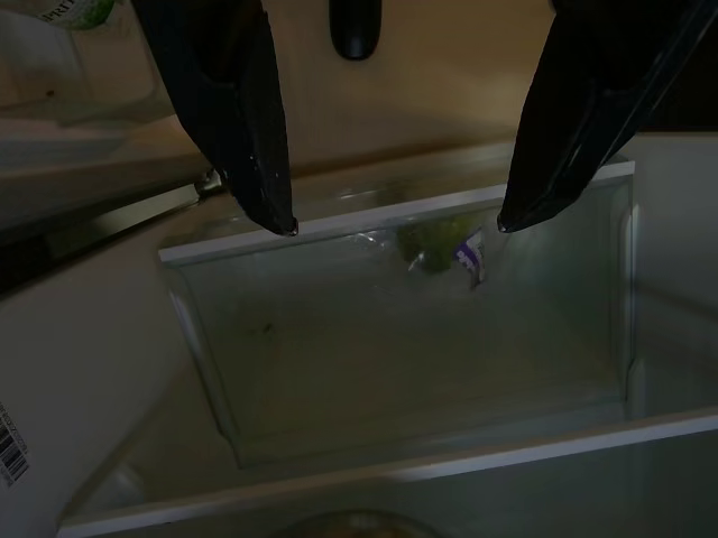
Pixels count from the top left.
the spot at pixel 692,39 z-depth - 60 mm
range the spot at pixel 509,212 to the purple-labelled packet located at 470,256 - 429 mm
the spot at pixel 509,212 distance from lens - 104 mm
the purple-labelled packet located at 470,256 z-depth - 524 mm
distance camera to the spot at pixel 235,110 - 69 mm
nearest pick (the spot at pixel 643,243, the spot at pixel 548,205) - The spot at pixel 548,205
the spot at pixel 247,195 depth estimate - 86 mm
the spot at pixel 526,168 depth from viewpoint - 94 mm
